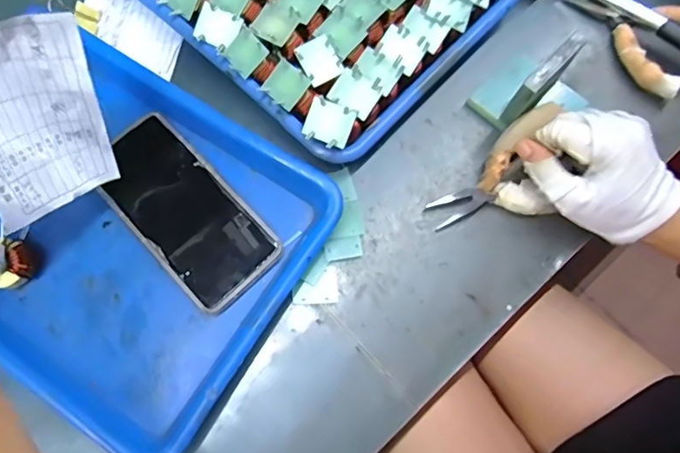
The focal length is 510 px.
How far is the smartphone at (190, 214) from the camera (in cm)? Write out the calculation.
Edges: (117, 139), (250, 284)
Actual span across the view ≈ 15.8 cm
Apparent span = √((250 - 117)² + (284 - 139)²) = 197 px
Depth = focal length × actual span / apparent span = 510 × 15.8 / 197 = 40.9 cm
